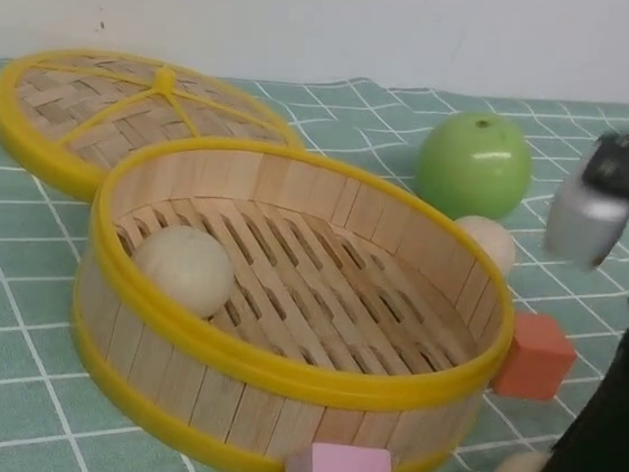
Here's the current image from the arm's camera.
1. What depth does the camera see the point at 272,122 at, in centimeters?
Around 73.7 centimeters.
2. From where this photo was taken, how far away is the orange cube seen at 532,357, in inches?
Around 22.1 inches.
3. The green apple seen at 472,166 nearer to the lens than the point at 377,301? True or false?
False.
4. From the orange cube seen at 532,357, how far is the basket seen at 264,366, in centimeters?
Around 19.9 centimeters.
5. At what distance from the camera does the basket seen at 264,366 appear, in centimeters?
Around 41.8 centimeters.
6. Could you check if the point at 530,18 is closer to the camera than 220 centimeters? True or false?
True.
